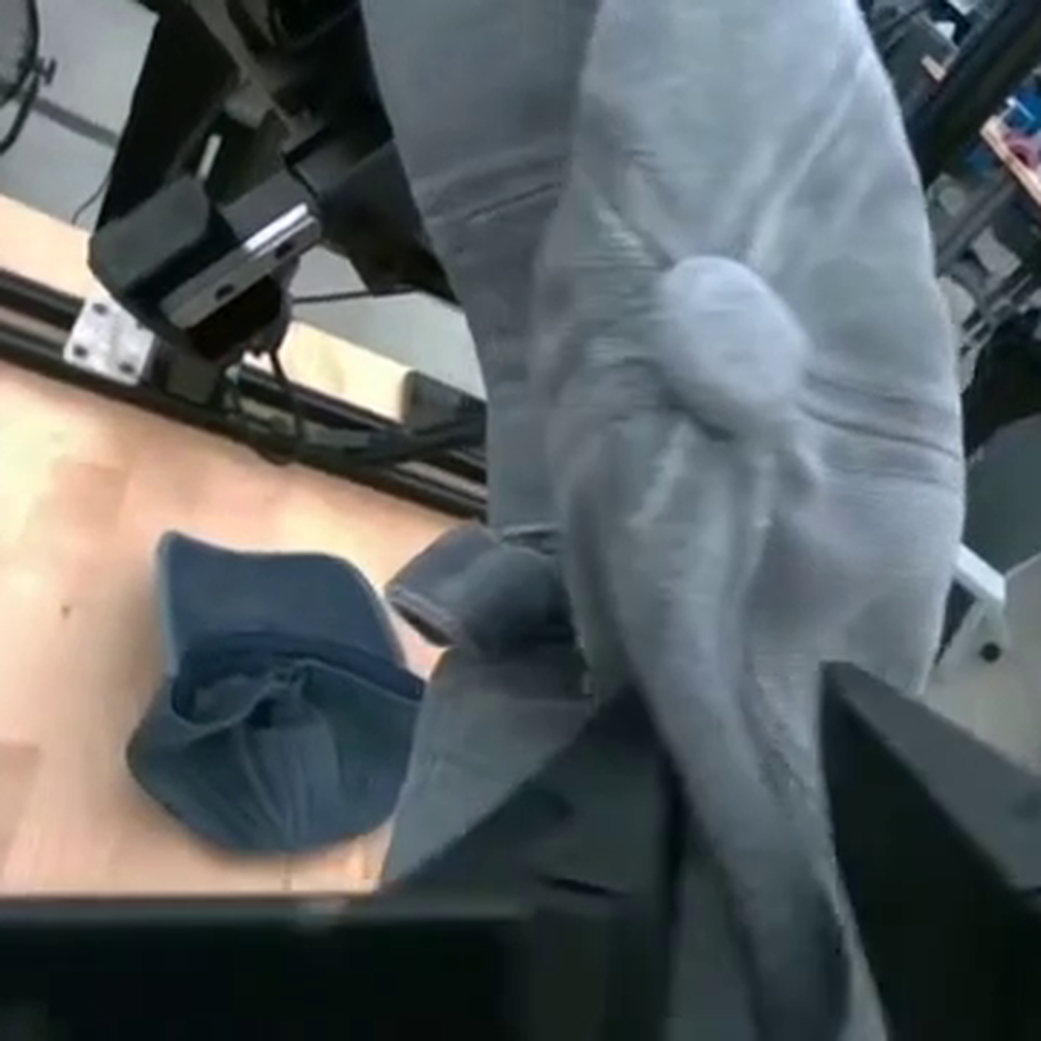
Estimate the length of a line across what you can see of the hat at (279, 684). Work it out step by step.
Real size ≈ 19.8 cm
Opposite edges: (253, 851), (300, 556)
Size in pixels = √((300 - 253)² + (851 - 556)²) = 299 px
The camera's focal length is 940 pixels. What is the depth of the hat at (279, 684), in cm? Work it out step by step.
Distance from the camera = focal length · real size / size in pixels = 940 · 19.8 / 299 = 62.2 cm
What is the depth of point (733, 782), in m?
0.092
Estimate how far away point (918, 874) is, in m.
0.075
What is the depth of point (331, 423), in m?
0.798
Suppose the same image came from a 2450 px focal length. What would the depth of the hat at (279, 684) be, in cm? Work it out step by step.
Distance from the camera = focal length · real size / size in pixels = 2450 · 19.8 / 299 = 162.2 cm
